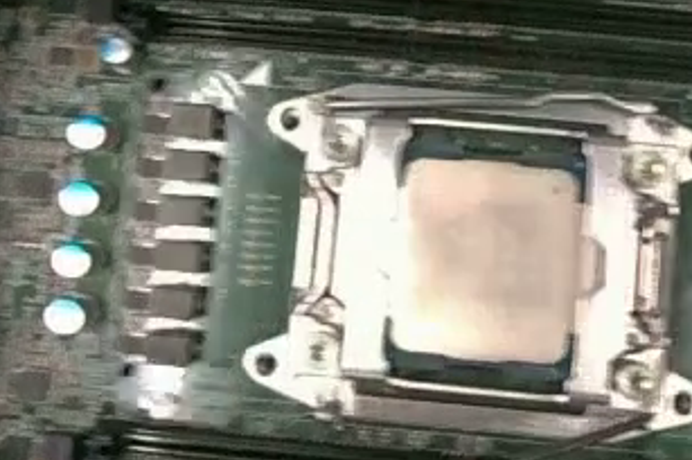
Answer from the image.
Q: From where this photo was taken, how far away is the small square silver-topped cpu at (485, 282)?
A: about 19.6 cm
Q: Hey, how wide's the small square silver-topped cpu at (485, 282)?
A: about 3.9 cm
